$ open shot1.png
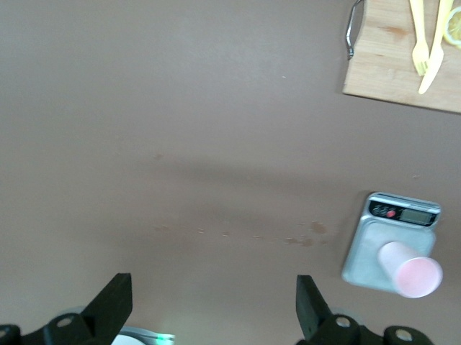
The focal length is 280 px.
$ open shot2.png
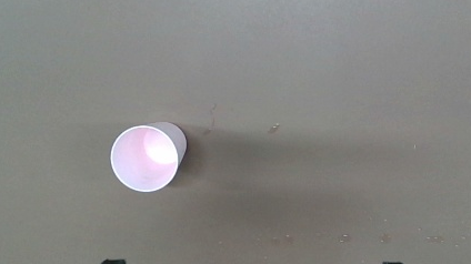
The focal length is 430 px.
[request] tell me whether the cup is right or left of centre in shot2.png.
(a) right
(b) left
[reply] (b) left
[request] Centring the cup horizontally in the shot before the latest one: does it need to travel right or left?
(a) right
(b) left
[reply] (b) left
